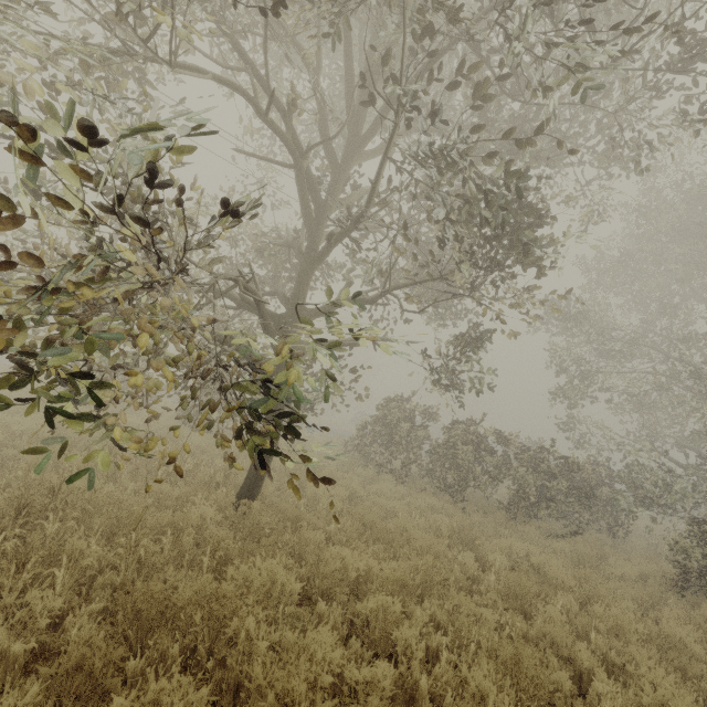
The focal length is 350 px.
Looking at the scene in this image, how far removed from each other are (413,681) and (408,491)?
850cm

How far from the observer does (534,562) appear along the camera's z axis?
24.6ft

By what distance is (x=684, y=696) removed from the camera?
14.2 feet

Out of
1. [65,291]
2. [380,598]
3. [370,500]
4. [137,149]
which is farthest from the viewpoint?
[370,500]

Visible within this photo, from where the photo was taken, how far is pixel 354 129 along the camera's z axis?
7.61m

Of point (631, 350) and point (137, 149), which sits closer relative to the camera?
point (137, 149)

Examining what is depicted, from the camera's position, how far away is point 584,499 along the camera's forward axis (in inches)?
441

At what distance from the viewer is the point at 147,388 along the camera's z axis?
2.49m

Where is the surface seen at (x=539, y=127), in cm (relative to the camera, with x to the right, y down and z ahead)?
(223, -270, 423)

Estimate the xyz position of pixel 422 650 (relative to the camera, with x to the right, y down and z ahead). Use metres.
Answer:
(0.79, 3.42, 4.07)

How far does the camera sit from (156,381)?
2535mm

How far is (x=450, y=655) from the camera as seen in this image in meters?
4.18

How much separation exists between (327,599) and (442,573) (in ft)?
7.68

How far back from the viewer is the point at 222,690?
3.04m

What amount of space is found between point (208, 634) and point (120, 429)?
2223mm

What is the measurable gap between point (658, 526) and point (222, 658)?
25.4 metres

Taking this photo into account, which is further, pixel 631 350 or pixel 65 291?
pixel 631 350

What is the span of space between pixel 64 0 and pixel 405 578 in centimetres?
1038

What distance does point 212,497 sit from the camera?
604 centimetres

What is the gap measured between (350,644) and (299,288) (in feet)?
20.1

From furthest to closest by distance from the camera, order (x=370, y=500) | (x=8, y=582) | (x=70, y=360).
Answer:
(x=370, y=500)
(x=8, y=582)
(x=70, y=360)

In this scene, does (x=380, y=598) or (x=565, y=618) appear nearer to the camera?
(x=380, y=598)

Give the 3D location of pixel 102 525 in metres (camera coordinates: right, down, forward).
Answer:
(-3.26, 2.23, 4.58)
